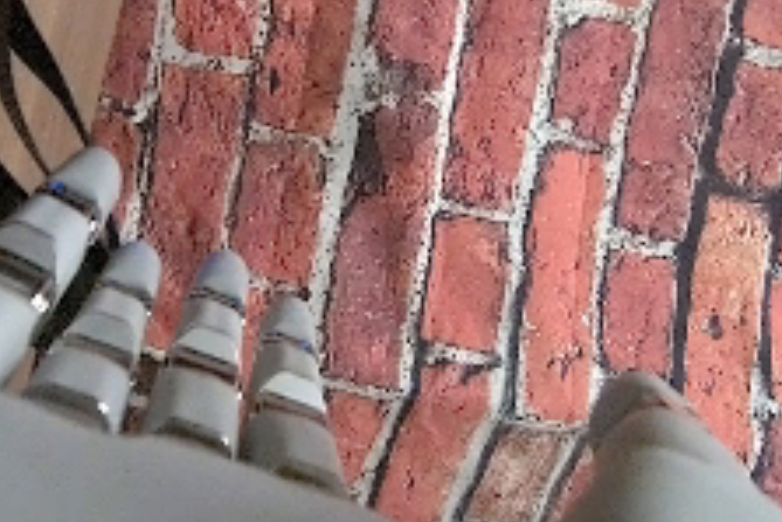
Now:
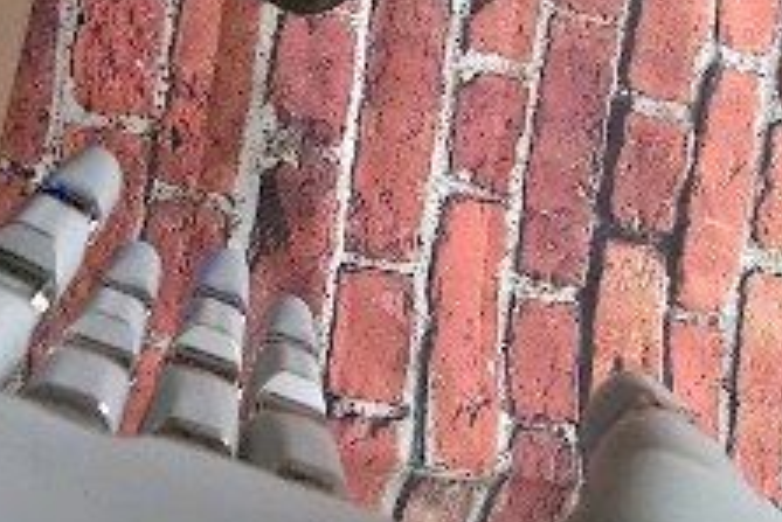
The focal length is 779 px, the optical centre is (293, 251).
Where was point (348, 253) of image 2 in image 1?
[445, 200]
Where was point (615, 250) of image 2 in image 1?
[718, 205]
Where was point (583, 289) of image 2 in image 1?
[682, 243]
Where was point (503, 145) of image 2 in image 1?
[606, 93]
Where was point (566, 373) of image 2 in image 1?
[661, 328]
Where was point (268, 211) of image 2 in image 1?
[366, 155]
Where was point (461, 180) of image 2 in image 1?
[560, 128]
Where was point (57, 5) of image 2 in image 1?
out of view
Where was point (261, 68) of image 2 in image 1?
[363, 9]
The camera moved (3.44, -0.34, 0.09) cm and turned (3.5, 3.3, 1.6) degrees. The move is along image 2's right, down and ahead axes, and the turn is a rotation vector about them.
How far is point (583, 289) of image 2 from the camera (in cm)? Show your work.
Match in image 1: (682, 243)
Lens distortion: small
With the camera's turn undone = (682, 243) rotated by (-3.5, -3.3, -1.6) degrees = (628, 280)
Disparity in x = 628 - 583 = 45 px
Pixels from centre = 628 - 293 = 335 px
Depth = (focal length · move right - pixels from centre · move ahead) / disparity = (779 · 3.44 - 335 · 0.09) / 45 = (2679.76 - 30.15) / 45 = 2649.61 / 45 = 58.9 cm
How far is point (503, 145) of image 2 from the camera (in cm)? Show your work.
Match in image 1: (606, 93)
Lens distortion: small, but non-square pixels can throw off triangulation
Depth ≈ 58.5 cm
